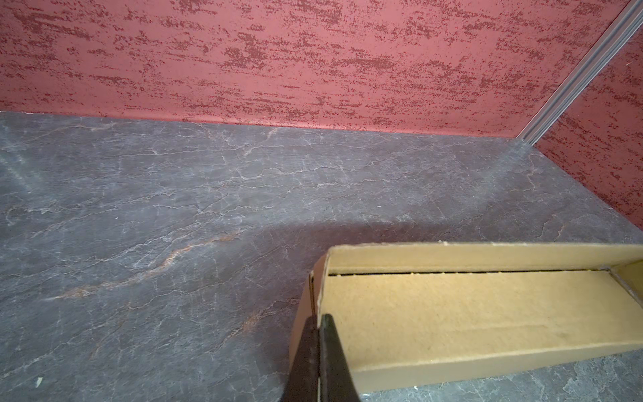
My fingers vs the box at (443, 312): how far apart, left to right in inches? 2.5 right
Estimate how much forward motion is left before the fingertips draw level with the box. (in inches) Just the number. 0.6
